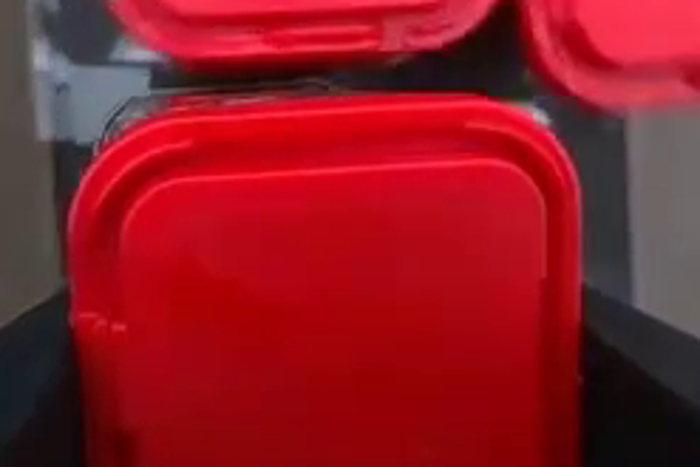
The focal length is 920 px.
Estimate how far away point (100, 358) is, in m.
0.08
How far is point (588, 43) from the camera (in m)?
0.10
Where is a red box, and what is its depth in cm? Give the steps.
Location: (324, 241)
Edges: (86, 379), (576, 379)
Span in pixels = 576 − 86 = 490 px
True span ≈ 4.6 cm
Distance from the camera = focal length × true span ÷ span in pixels = 920 × 4.6 ÷ 490 = 8.6 cm
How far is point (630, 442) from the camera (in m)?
0.08
